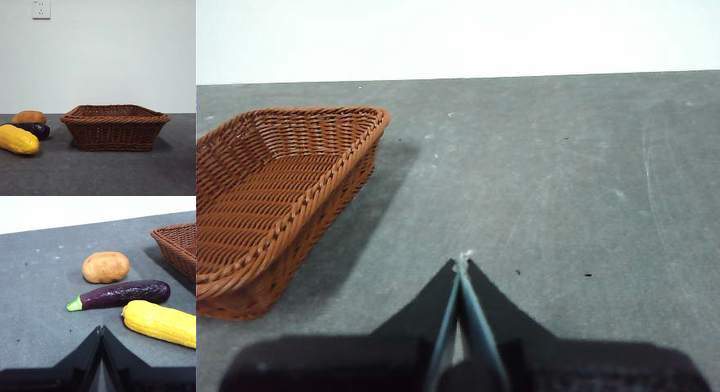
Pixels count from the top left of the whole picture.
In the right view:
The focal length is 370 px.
Query: fingertips—the basket at pixel (x=279, y=196) distance?
Result: 32.4 cm
